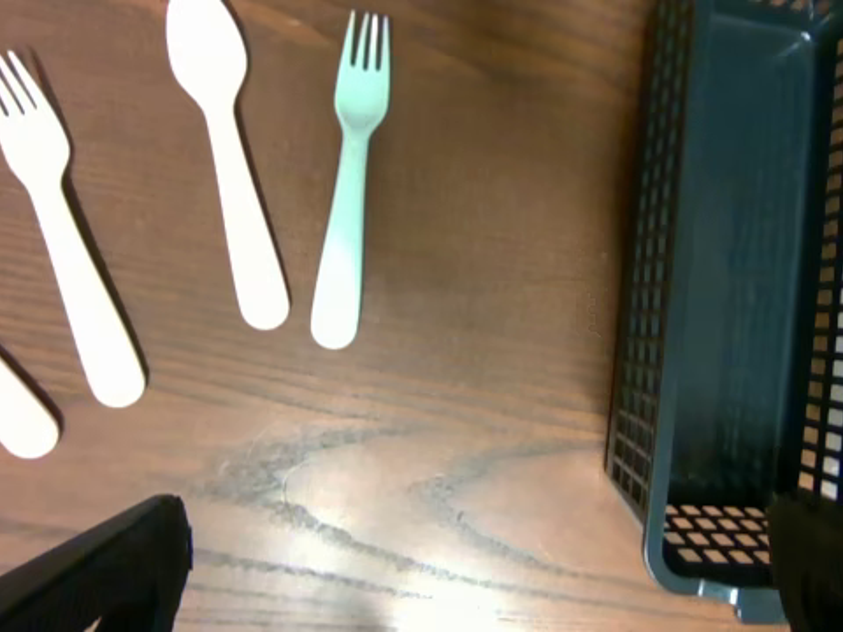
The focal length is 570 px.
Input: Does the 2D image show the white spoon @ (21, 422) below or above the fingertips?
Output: The white spoon @ (21, 422) appears above the fingertips in the 2D image.
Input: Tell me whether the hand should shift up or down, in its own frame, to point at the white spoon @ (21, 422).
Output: Shift down.
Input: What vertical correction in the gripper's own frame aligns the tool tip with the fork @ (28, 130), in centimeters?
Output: Move 3.6 centimeters up.
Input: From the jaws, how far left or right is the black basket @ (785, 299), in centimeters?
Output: Something like 16.2 centimeters to the right.
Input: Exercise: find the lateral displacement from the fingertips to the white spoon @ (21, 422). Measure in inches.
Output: 8.5 inches to the left, roughly.
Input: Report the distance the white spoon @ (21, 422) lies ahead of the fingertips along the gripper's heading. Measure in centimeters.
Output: 13.8 centimeters in the pointing direction.
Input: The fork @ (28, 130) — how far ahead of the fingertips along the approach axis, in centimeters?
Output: 19.4 centimeters along the approach axis.
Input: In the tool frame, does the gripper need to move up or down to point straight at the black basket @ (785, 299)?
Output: Move down.
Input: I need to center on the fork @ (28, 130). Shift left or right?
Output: Left, judging by the image.
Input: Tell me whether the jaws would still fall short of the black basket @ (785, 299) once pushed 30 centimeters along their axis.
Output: No
